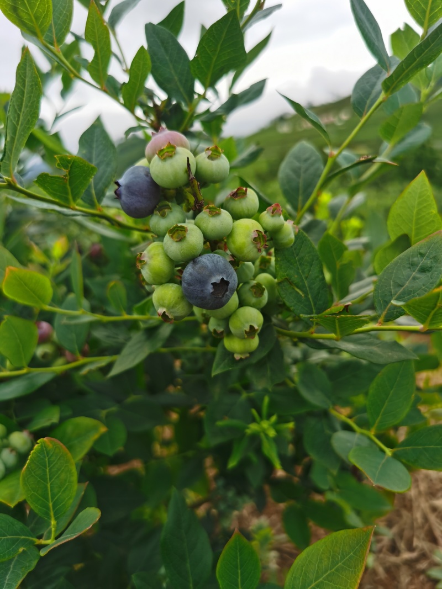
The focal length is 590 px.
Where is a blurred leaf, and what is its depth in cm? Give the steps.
Position in the image: (99, 159)
Endpoints: (97, 119), (97, 206)
Size in the image = 206 − 119 = 87 px
Physical size ≈ 3.1 cm
Distance from the camera = focal length × physical size / size in the image = 590 × 3.1 / 87 = 21.0 cm
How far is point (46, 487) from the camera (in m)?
0.164
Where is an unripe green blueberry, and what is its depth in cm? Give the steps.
Position in the image: (172, 166)
Endpoints: (153, 180), (190, 152)
Size in the image = √((190 − 153)² + (180 − 152)²) = 46 px
Physical size ≈ 1.3 cm
Distance from the camera = focal length × physical size / size in the image = 590 × 1.3 / 46 = 16.7 cm
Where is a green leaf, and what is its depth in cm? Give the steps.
Position in the image: (301, 277)
Endpoints: (298, 231), (309, 314)
Size in the image = √((309 − 298)² + (314 − 231)²) = 84 px
Physical size ≈ 2.6 cm
Distance from the camera = focal length × physical size / size in the image = 590 × 2.6 / 84 = 18.3 cm
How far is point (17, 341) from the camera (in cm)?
20.7
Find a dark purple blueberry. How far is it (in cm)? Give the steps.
Position in the image: (209, 281)
Endpoints: (190, 302), (227, 261)
Size in the image = √((227 − 190)² + (302 − 261)²) = 55 px
Physical size ≈ 1.5 cm
Distance from the camera = focal length × physical size / size in the image = 590 × 1.5 / 55 = 16.1 cm
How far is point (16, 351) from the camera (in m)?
0.208
